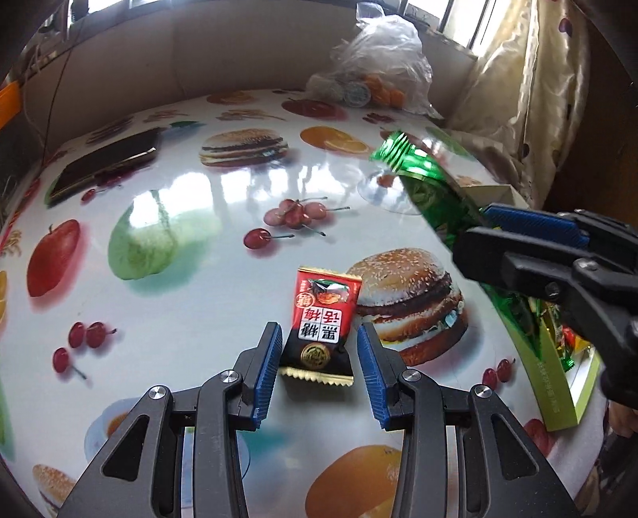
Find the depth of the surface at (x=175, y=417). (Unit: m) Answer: 0.060 m
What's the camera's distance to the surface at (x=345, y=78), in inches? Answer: 12.3 in
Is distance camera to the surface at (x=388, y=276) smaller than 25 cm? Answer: yes
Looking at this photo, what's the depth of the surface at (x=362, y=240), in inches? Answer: 6.9 in
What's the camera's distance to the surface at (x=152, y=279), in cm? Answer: 13.2 cm
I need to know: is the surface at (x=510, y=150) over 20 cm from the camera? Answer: yes
